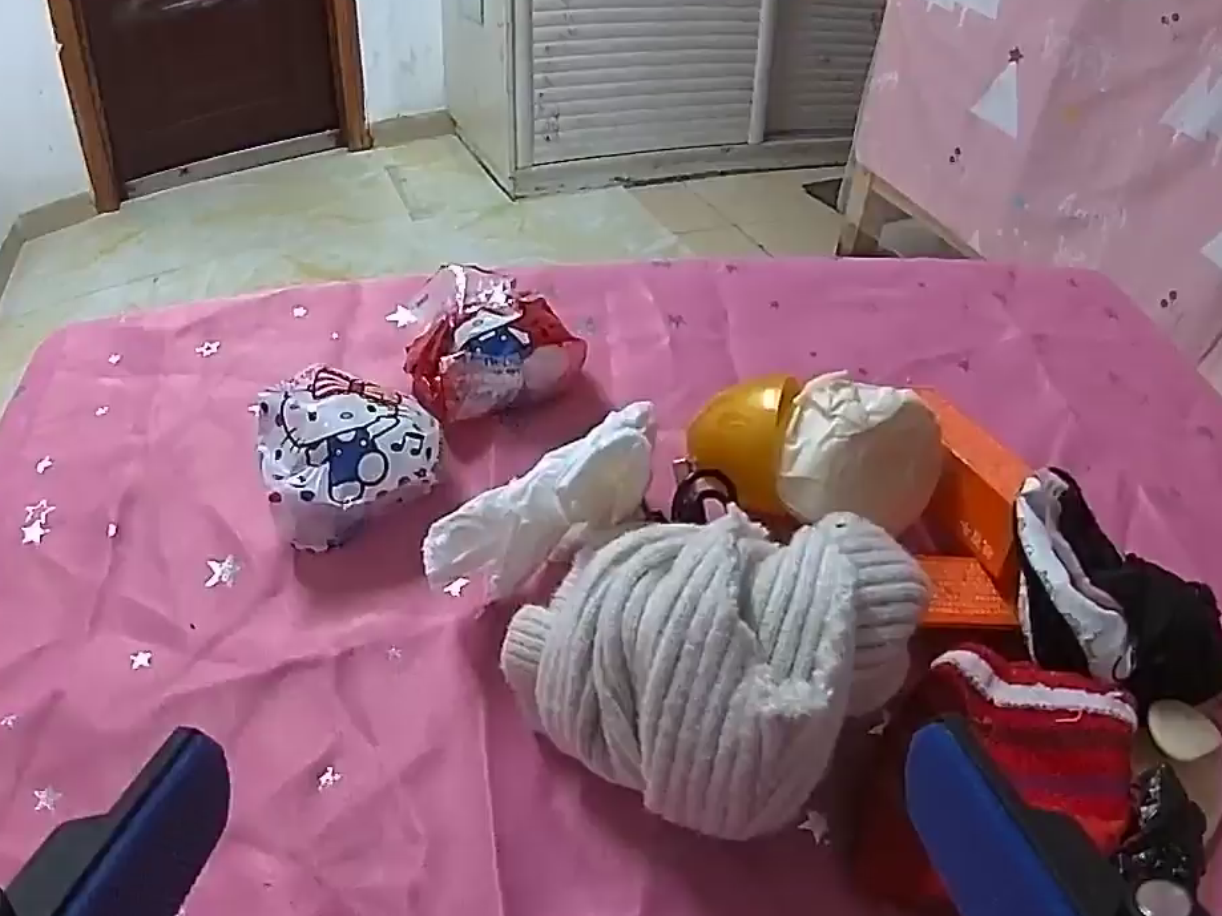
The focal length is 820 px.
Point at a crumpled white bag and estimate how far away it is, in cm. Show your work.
Location: (541, 503)
Edge pixels: (435, 584), (651, 451)
Span in pixels = √((651 − 435)² + (584 − 451)²) = 254 px
Real span ≈ 6.6 cm
Distance from the camera = focal length × real span / span in pixels = 820 × 6.6 / 254 = 21.3 cm
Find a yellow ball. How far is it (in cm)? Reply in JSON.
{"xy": [742, 423], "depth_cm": 22.5}
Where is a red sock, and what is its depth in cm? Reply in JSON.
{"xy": [1035, 729], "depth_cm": 16.8}
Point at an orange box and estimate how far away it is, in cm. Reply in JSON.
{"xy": [968, 516], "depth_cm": 22.4}
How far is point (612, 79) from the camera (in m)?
1.91
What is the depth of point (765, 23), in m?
1.92
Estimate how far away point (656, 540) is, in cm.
17.3
